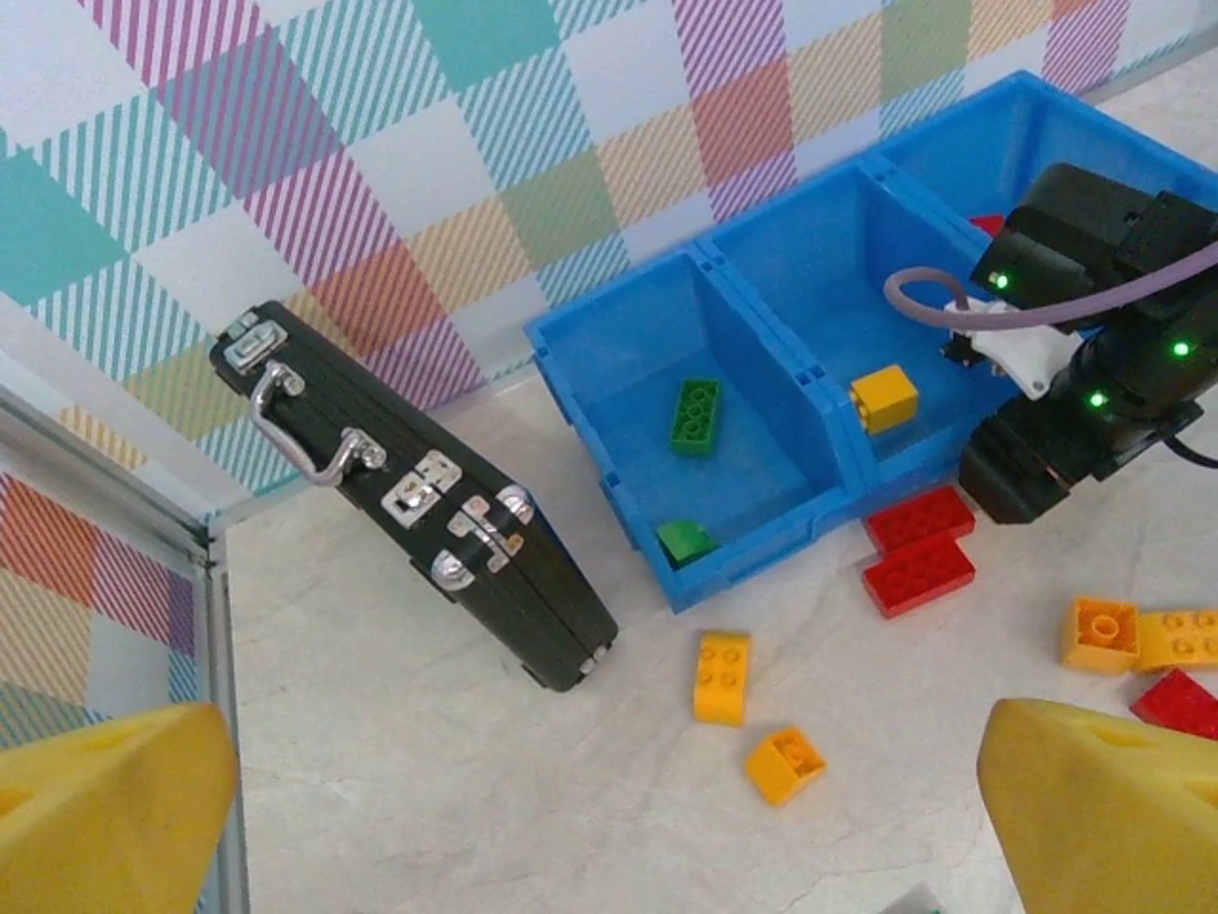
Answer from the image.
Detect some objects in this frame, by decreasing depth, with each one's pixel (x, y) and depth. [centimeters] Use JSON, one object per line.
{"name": "blue plastic bin", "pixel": [783, 301], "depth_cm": 66.2}
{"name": "green toy brick", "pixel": [693, 433], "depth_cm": 59.9}
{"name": "yellow toy brick", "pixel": [885, 398], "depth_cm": 55.8}
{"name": "green toy brick", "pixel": [686, 541], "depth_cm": 54.4}
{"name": "yellow toy brick", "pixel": [724, 657], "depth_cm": 50.1}
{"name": "red toy brick", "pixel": [912, 576], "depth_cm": 49.6}
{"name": "yellow toy brick", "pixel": [785, 762], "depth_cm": 44.7}
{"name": "yellow toy brick", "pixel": [1099, 635], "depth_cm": 43.0}
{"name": "black case", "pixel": [471, 530], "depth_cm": 37.1}

